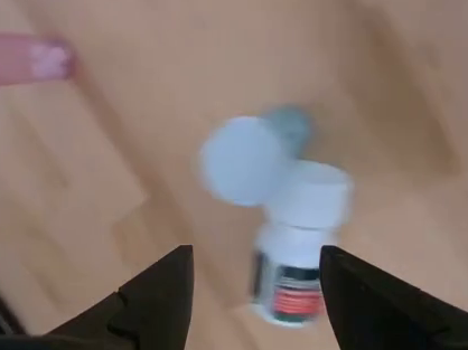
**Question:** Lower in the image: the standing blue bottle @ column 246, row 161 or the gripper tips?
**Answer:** The gripper tips

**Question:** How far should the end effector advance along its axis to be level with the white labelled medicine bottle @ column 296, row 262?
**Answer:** 1.8 cm

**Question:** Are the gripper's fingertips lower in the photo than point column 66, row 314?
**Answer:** No

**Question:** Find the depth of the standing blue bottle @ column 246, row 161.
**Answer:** 10.8 cm

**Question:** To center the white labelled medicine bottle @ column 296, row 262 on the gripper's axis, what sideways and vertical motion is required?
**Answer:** Right 1.5 cm, then down 1.1 cm

